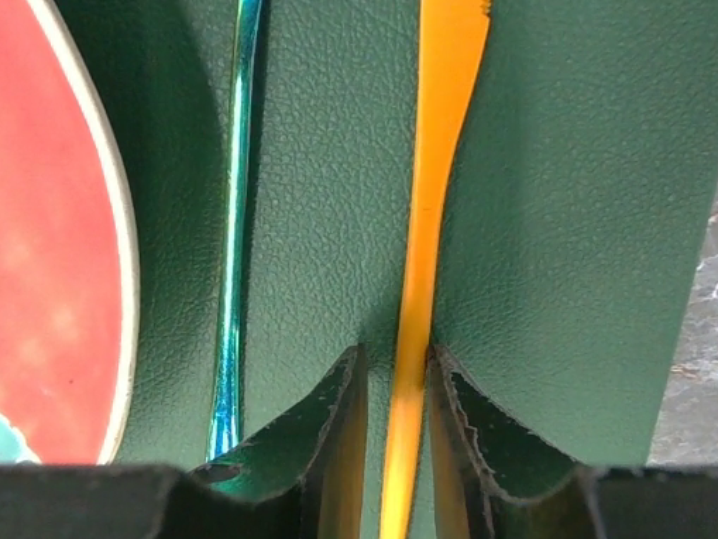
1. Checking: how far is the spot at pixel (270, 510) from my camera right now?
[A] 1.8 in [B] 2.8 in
A
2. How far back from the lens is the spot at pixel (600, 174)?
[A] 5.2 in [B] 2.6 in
A
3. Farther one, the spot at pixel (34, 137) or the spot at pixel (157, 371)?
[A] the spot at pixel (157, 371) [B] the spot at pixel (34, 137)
A
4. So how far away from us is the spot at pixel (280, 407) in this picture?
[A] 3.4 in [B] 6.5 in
B
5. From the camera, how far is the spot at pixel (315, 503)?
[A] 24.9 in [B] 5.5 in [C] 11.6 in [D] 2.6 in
D
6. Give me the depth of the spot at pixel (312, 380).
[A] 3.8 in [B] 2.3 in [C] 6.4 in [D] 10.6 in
C
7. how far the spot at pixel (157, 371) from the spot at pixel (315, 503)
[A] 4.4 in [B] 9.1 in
A
